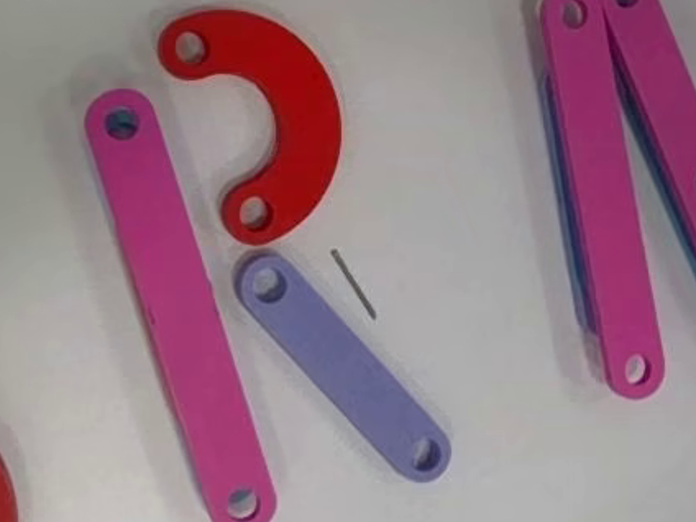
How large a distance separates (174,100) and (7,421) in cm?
10.1

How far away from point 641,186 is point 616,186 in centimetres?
1.8

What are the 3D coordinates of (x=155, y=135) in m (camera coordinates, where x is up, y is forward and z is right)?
(0.035, 0.287, -0.054)

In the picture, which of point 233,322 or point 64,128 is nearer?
point 64,128

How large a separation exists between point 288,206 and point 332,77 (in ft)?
0.14

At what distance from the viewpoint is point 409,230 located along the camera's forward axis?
32.8 cm

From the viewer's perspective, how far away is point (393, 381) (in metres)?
0.32

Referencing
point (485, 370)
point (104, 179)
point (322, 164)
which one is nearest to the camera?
point (104, 179)

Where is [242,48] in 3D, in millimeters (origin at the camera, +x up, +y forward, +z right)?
(61, 301, -31)

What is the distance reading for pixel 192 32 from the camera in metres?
0.30

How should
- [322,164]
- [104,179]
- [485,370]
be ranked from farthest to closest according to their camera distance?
1. [485,370]
2. [322,164]
3. [104,179]

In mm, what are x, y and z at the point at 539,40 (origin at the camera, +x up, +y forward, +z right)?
(70, 339, 59)

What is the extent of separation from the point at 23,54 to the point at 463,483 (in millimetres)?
185

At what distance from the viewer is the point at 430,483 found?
33.5 centimetres

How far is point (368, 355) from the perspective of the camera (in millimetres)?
320

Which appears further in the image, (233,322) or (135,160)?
(233,322)

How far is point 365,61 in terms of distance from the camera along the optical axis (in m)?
0.32

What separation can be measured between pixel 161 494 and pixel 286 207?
9.0cm

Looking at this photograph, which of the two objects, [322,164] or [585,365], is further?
[585,365]

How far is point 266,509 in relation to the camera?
30.8 centimetres

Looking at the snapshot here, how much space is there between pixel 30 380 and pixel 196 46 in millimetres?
106

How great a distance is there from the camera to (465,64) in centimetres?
33.1

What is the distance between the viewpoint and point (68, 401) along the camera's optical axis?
29.4 centimetres
